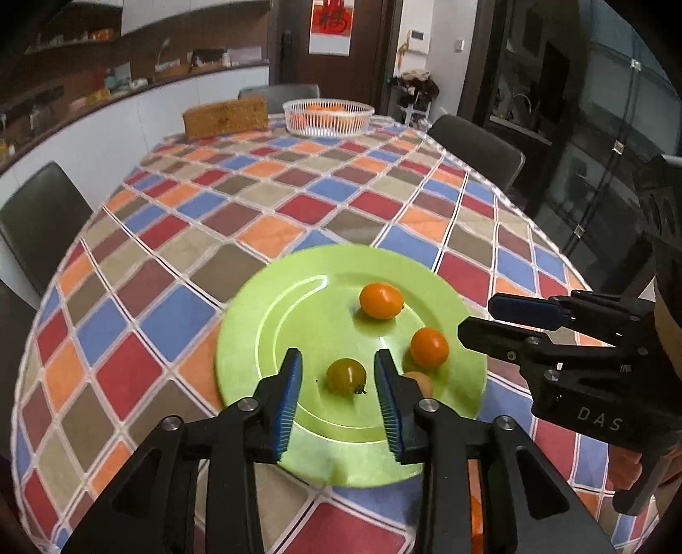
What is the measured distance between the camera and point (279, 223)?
326 mm

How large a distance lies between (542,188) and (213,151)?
149.6cm

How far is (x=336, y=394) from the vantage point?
183mm

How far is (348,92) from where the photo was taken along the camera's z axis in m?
1.763

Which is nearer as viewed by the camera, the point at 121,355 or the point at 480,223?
the point at 121,355

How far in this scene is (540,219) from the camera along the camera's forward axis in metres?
1.101

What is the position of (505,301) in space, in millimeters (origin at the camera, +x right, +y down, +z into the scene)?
(111, 8, 149)

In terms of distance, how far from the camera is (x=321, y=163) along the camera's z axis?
469 mm

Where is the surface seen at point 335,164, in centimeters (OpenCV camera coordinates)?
(-0.5, -24.4, 47.1)

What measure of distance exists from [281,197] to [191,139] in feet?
1.643

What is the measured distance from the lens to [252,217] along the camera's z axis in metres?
0.330

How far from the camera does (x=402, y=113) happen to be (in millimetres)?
1681

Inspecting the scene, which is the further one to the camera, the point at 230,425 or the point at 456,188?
the point at 456,188

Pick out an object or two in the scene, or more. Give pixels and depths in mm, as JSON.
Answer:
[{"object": "lime green plate", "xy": [264, 341], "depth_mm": 201}, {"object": "orange tomato", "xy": [429, 347], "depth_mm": 187}, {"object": "white basket", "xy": [327, 116], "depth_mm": 561}, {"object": "woven brown box", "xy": [225, 117], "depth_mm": 577}, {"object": "greenish tomato", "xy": [346, 376], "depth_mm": 171}]

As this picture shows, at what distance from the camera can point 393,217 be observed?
35.3cm

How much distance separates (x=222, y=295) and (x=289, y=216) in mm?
149

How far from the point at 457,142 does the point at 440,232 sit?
0.472 m

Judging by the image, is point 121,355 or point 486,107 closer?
point 121,355
